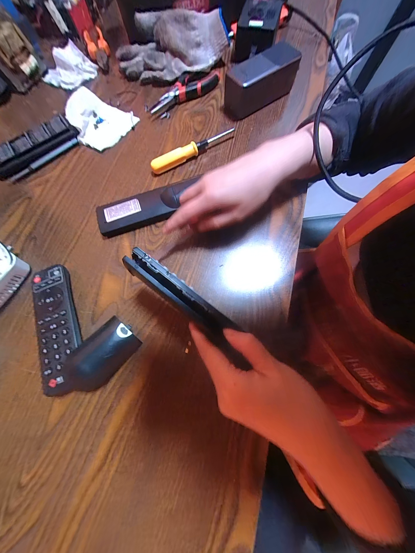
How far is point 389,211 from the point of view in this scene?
164 mm

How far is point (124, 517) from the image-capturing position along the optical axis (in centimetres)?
17.6

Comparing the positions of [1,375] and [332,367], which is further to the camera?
[332,367]

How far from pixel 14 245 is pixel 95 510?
34.7cm

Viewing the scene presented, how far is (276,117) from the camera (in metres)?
0.34

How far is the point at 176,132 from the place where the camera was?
0.33m

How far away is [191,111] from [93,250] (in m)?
0.33

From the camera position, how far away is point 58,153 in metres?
0.32

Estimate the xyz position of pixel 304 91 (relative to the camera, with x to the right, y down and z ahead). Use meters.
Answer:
(0.189, -0.359, 0.347)

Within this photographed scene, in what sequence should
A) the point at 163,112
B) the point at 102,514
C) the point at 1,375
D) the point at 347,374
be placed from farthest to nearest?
the point at 163,112, the point at 347,374, the point at 1,375, the point at 102,514

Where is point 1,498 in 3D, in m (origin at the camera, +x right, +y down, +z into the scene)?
(-0.209, 0.226, 0.181)

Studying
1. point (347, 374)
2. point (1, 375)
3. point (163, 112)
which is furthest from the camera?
point (163, 112)

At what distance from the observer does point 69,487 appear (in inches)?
7.21

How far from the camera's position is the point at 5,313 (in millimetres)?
242

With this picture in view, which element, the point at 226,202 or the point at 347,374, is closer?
the point at 226,202

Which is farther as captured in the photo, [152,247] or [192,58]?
[192,58]

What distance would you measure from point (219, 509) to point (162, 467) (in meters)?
0.07

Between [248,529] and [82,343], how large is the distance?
25.0 centimetres

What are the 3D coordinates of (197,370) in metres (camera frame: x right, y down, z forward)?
(-0.012, 0.113, 0.215)

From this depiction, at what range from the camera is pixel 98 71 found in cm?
38.5

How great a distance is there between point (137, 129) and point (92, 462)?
49.7 centimetres

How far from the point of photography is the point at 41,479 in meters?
0.19

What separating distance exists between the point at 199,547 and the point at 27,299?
0.34m
